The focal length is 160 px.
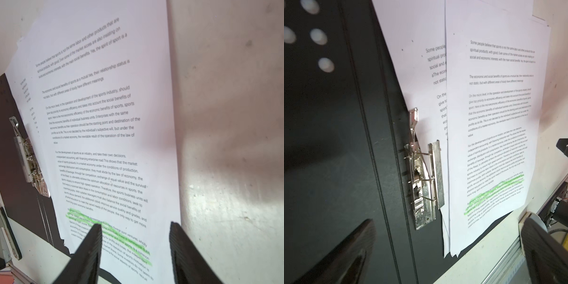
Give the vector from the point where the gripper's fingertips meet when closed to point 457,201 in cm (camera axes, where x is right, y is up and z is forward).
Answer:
(3.1, -2.5, 11.6)

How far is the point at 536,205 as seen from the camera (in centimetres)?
39.6

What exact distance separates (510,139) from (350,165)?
227 mm

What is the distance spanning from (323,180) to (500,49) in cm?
21.9

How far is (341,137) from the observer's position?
124mm

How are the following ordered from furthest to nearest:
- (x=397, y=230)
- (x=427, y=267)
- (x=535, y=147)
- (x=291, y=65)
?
(x=535, y=147) > (x=427, y=267) > (x=397, y=230) > (x=291, y=65)

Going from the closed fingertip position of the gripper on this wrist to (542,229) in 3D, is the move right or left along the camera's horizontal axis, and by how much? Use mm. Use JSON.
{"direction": "right", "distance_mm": 49}

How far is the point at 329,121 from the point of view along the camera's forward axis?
11.8 centimetres

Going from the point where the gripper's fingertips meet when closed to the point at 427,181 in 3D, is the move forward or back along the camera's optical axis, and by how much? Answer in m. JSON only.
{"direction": "forward", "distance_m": 0.082}

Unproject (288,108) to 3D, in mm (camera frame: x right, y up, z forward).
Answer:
(-82, 19, 107)

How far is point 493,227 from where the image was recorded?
0.292m

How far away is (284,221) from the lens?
0.398 ft

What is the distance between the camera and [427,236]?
19.9 centimetres

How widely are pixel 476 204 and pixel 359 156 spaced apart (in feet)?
0.599

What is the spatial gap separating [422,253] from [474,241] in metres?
0.112

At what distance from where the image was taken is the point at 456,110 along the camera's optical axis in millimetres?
172

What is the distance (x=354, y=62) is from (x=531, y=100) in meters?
0.266

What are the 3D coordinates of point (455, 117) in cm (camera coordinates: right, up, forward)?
(3.3, 2.5, 17.3)

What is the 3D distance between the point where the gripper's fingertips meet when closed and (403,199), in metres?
0.080

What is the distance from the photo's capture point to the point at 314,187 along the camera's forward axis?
0.125 m

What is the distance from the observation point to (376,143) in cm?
13.8

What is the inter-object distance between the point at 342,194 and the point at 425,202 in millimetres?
84

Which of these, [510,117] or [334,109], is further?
[510,117]

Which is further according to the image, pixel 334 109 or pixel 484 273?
pixel 484 273

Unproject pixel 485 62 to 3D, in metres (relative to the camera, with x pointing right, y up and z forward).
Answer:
(0.070, 0.086, 0.176)

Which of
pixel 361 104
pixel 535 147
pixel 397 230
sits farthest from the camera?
pixel 535 147
